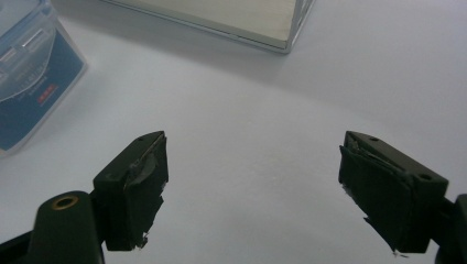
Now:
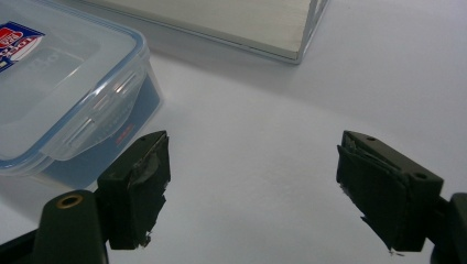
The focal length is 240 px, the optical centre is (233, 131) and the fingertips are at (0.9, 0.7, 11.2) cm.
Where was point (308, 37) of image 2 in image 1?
[298, 26]
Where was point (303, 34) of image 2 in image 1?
[292, 22]
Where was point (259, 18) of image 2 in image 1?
[247, 6]
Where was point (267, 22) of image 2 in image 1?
[255, 10]
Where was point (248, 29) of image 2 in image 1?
[235, 17]
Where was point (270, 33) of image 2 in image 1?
[258, 21]
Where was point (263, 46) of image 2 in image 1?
[252, 35]
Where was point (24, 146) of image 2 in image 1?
out of view
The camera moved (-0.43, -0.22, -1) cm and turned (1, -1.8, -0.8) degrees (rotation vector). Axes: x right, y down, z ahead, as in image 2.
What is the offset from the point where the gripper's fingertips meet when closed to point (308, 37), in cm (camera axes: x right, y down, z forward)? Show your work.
Same point in image 1: (298, 26)
Lens distortion: small
Corrected for the turn = (298, 26) rotated by (-1, 1.8, 0.8) degrees = (307, 31)
Parallax in y = 31 - 37 = -6 px, too small to triangulate
Estimated depth: about 24.4 cm
Right of the camera: about 7.8 cm
Down from the camera: about -9.6 cm
Offset = (right, down, depth) - fingertips = (7.8, -9.6, 24.4) - (0.9, 0.7, 11.2) = (6.9, -10.3, 13.2) cm
Would the fingertips close on that exact spot? no
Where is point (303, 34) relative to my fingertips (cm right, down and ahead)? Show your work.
Same point in image 1: (292, 22)
Lens distortion: small
Corrected for the turn = (292, 22) rotated by (-1, 1.8, 0.8) degrees = (301, 27)
Parallax in y = 27 - 34 = -7 px, too small to triangulate
Estimated depth: about 22.4 cm
Right of the camera = (x - centre x) * depth / focal length = (303 - 233) * 22.4 / 240 = 6.5 cm
Down from the camera = (y - centre y) * depth / focal length = (34 - 131) * 22.4 / 240 = -9.1 cm
Offset = (right, down, depth) - fingertips = (6.5, -9.1, 22.4) - (0.9, 0.7, 11.2) = (5.6, -9.8, 11.2) cm
Would the fingertips close on that exact spot? no
